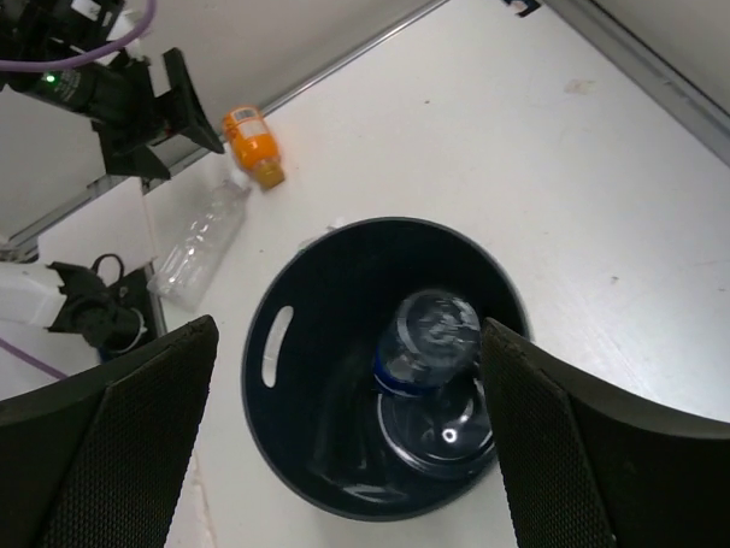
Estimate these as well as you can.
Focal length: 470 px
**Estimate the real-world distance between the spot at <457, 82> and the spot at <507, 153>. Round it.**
In the real scene, the spot at <457, 82> and the spot at <507, 153> are separated by 15 cm, point to point.

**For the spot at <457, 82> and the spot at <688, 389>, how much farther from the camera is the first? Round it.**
Relative to the camera, the spot at <457, 82> is deeper than the spot at <688, 389> by 23 cm.

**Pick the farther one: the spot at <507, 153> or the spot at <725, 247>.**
Between the spot at <507, 153> and the spot at <725, 247>, the greater distance from the camera belongs to the spot at <507, 153>.

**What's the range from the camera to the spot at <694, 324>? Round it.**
The image puts the spot at <694, 324> at a depth of 46 cm.

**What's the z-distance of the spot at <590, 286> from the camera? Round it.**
As far as I can tell, the spot at <590, 286> is 50 cm from the camera.

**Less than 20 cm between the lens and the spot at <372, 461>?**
Nope

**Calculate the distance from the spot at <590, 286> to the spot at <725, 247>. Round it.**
Taking depth into account, the spot at <590, 286> and the spot at <725, 247> are 13 cm apart.

